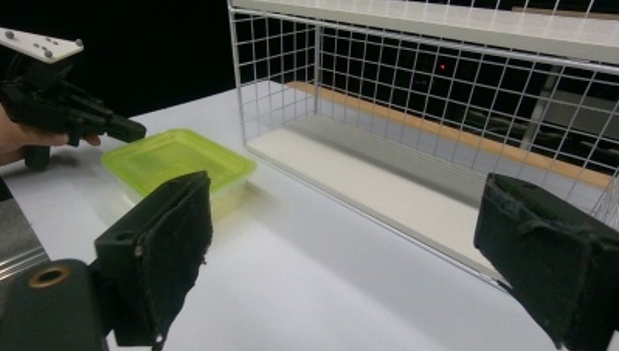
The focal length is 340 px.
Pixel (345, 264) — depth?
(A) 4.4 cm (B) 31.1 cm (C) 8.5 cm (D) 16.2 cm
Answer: (B)
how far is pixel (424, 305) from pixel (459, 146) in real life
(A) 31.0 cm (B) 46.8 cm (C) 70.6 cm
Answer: (A)
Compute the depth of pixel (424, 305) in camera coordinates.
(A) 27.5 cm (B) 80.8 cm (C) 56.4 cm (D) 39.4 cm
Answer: (A)
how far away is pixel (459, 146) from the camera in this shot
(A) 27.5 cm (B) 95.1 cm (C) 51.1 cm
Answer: (C)
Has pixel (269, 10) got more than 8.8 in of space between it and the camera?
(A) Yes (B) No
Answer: (A)
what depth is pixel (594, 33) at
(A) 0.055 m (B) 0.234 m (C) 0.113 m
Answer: (B)
